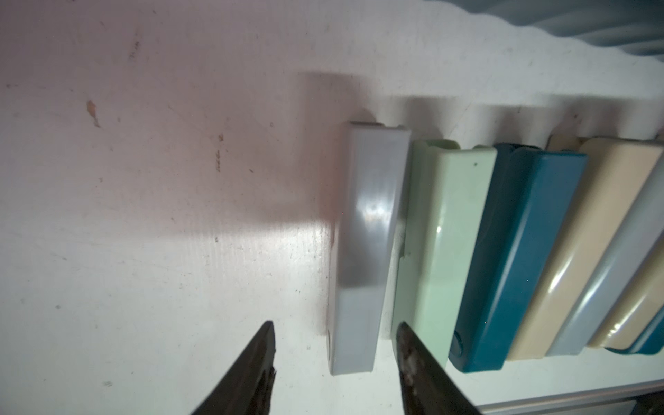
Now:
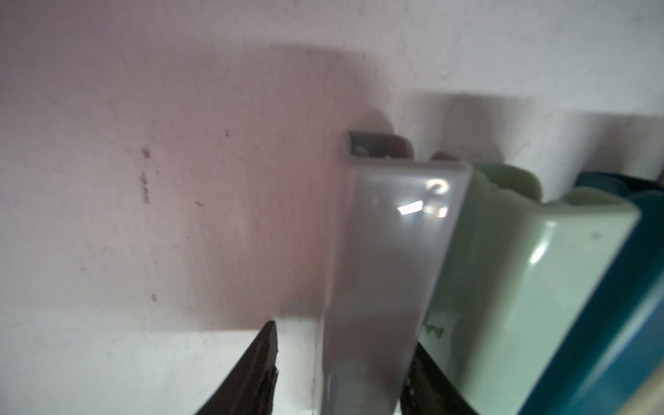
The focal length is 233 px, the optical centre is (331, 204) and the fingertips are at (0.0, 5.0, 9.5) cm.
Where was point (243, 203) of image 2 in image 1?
[279, 170]
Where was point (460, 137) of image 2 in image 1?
[414, 123]
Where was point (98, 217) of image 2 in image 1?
[186, 181]
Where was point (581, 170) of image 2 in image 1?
[494, 142]
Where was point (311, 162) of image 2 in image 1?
[323, 141]
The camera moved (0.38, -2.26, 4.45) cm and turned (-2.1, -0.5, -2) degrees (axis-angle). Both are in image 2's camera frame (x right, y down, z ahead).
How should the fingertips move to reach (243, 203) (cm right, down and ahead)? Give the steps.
Same point in image 1: (279, 170)
Lens distortion: small
With the camera's turn undone = (279, 170) rotated by (2.1, 0.5, 2) degrees = (282, 160)
Shift in y = 160 - 203 = -43 px
Pixels from centre = 160 - 204 = -44 px
Depth = (focal length * move down - pixels from centre * move ahead) / shift = (233 * (-2.26) - (-44) * 4.45) / (-43) = (-526.58 - (-195.8)) / (-43) = -330.78 / (-43) = 7.7 cm
Right of the camera = (x - centre x) * depth / focal length = (243 - 331) * 7.7 / 233 = -2.9 cm
Down from the camera = (y - centre y) * depth / focal length = (203 - 204) * 7.7 / 233 = 0.0 cm
From the fingertips = (right, down, depth) - fingertips = (-2.9, 0.0, 7.7) - (0.0, 5.0, 9.5) = (-2.9, -5.0, -1.8) cm
If I closed now, would that point be between the fingertips? no
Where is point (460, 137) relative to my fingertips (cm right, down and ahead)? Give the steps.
Same point in image 1: (414, 123)
Lens distortion: small
With the camera's turn undone = (414, 123) rotated by (2.1, 0.5, 2) degrees = (420, 116)
Shift in x = 420 - 460 = -40 px
Pixels from centre = 420 - 331 = 89 px
Depth = (focal length * move right - pixels from centre * move ahead) / shift = (233 * 0.38 - 89 * 4.45) / (-40) = (88.54 - 396.05) / (-40) = -307.51 / (-40) = 7.7 cm
Right of the camera = (x - centre x) * depth / focal length = (460 - 331) * 7.7 / 233 = 4.3 cm
Down from the camera = (y - centre y) * depth / focal length = (137 - 204) * 7.7 / 233 = -2.2 cm
From the fingertips = (right, down, depth) - fingertips = (4.3, -2.2, 7.7) - (0.0, 5.0, 9.5) = (4.3, -7.2, -1.8) cm
If I closed now, would that point be between the fingertips? no
